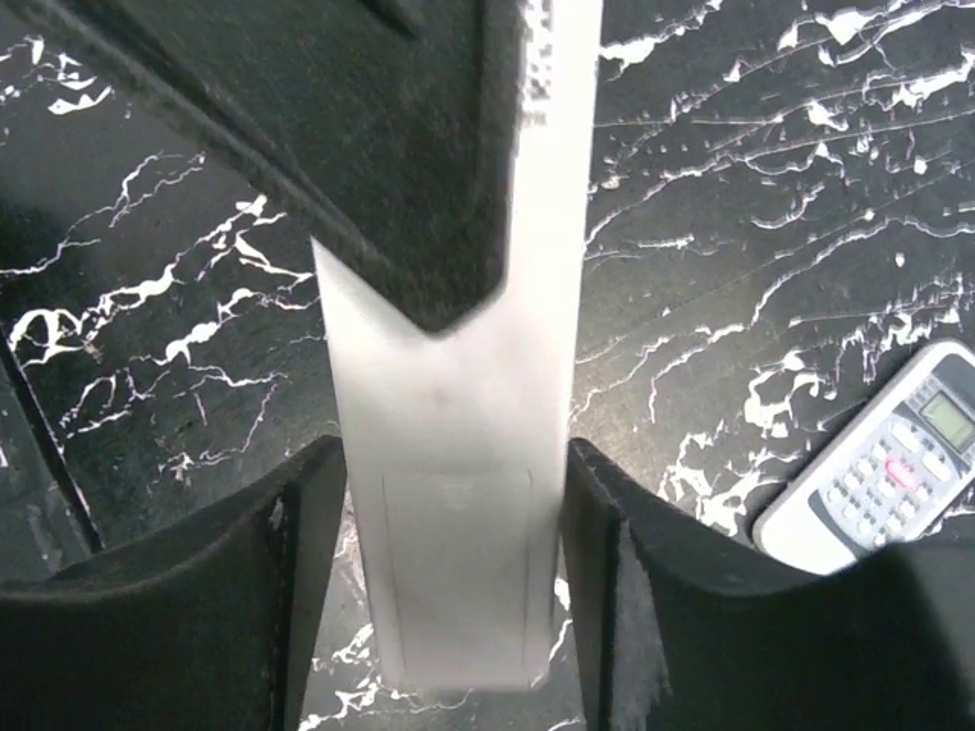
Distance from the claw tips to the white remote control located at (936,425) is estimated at 27 cm.
